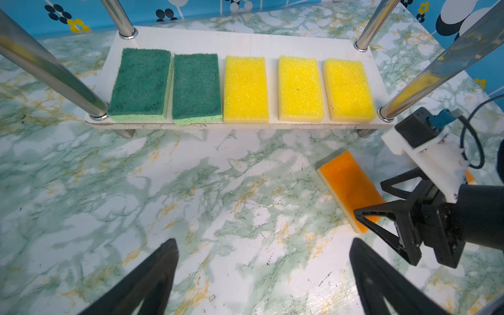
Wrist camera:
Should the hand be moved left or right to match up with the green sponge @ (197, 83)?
From what I can see, left.
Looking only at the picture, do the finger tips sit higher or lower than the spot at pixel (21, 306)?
In the picture, the finger tips appear higher than the spot at pixel (21, 306).
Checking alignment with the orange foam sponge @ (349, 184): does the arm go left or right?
Right, judging by the image.
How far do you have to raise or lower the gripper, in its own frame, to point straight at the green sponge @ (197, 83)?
Go 4.7 centimeters up.
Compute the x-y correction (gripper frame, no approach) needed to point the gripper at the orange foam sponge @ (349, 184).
Go 15.1 centimeters right and 10.4 centimeters down.
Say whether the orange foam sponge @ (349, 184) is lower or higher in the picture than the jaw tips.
In the picture, the orange foam sponge @ (349, 184) appears higher than the jaw tips.
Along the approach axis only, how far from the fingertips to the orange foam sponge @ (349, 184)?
Looks like 18.1 centimeters.
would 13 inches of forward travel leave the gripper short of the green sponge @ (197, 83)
No
